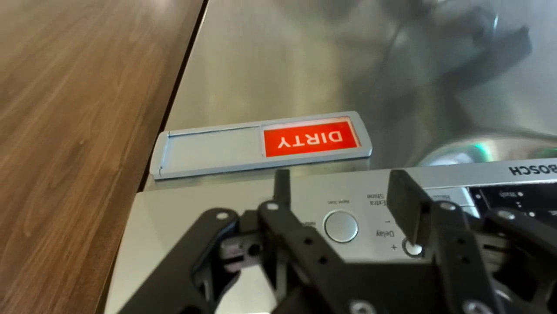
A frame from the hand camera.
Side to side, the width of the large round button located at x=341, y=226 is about 2.1 centimetres.
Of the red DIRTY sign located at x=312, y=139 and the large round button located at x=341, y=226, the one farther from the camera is the red DIRTY sign.
